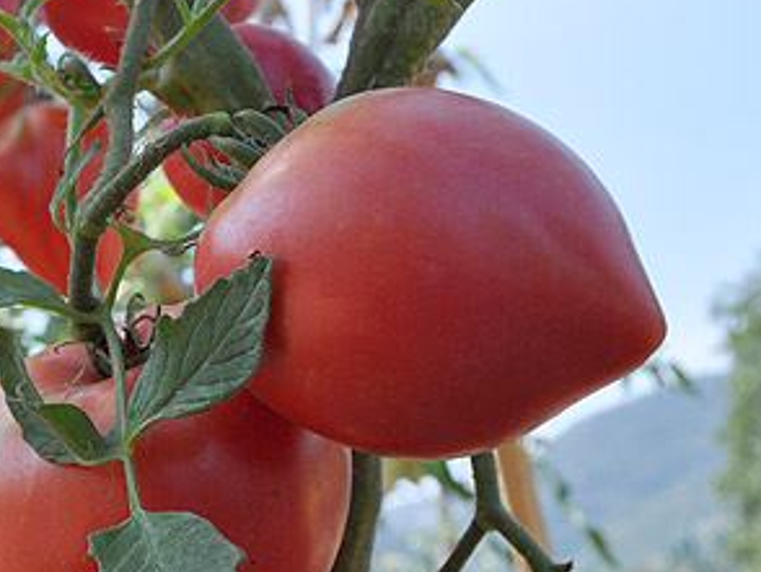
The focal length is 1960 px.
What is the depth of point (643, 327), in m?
0.395
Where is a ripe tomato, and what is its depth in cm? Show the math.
Location: (436, 275)
Edges: (208, 223), (663, 332)
Size in pixels = √((663 - 208)² + (332 - 223)²) = 468 px
Actual size ≈ 9.3 cm
Distance from the camera = focal length · actual size / size in pixels = 1960 · 9.3 / 468 = 38.9 cm
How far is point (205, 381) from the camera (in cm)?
38.6
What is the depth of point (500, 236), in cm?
38.7
